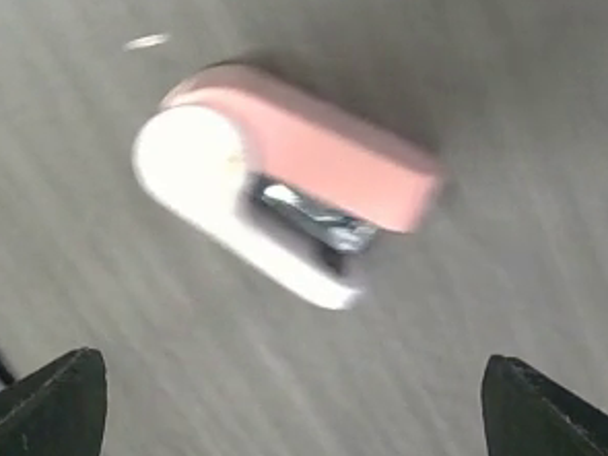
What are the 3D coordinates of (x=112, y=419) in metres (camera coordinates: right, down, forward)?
(-0.063, 0.063, 0.260)

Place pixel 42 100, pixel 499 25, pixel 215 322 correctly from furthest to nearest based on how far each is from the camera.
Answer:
pixel 215 322 > pixel 42 100 > pixel 499 25

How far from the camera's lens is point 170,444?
262 mm

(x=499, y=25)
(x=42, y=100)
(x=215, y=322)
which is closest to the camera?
(x=499, y=25)

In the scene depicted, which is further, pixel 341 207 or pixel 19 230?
pixel 19 230

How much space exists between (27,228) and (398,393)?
4.65 inches

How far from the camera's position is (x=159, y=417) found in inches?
10.12

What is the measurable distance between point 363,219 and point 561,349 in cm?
7.7

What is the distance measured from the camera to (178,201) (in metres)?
0.186

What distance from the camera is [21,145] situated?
21.8 centimetres

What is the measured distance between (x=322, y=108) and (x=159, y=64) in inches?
1.72

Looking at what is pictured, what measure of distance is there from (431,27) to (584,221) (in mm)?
63

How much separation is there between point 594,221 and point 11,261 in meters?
0.163

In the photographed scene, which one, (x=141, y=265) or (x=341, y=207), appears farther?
(x=141, y=265)

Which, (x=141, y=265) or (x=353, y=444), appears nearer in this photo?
(x=141, y=265)

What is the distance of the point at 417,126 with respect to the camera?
201 millimetres

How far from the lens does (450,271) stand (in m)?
0.218

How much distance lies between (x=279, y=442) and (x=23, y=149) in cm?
11.8

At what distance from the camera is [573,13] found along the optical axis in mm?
183

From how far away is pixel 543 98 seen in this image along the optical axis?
0.633 feet

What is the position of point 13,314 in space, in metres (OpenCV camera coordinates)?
(-0.089, 0.027, 0.245)

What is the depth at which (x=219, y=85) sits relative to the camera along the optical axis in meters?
0.182

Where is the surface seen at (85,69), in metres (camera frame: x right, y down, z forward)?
(-0.055, -0.040, 0.206)
